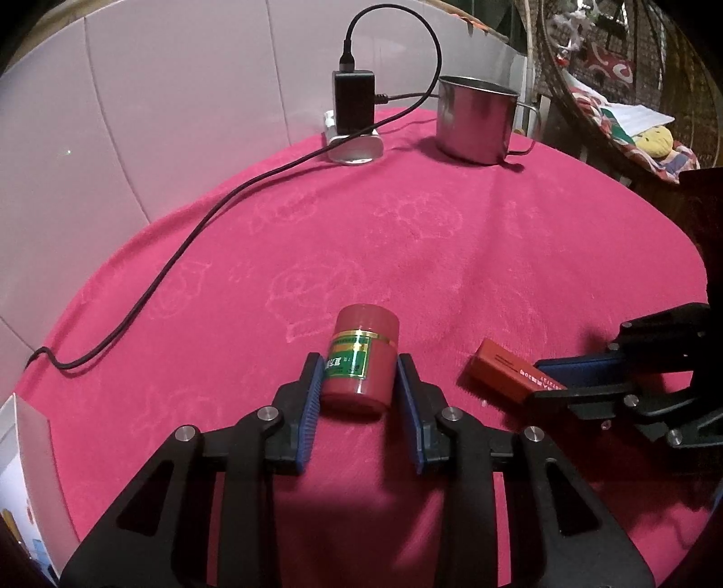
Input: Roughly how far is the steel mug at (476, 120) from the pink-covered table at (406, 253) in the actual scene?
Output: about 17.9 centimeters
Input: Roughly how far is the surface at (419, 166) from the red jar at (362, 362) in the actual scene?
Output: about 22.2 centimeters
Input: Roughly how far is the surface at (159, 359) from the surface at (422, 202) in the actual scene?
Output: about 21.7 centimeters
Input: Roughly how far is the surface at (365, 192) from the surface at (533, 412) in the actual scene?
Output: about 19.8 centimeters
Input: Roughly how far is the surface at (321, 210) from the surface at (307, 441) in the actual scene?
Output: about 17.2 centimeters
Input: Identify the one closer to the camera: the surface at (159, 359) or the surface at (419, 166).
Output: the surface at (159, 359)
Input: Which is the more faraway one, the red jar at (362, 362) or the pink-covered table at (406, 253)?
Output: the pink-covered table
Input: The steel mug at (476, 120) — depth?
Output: about 21.9 centimeters
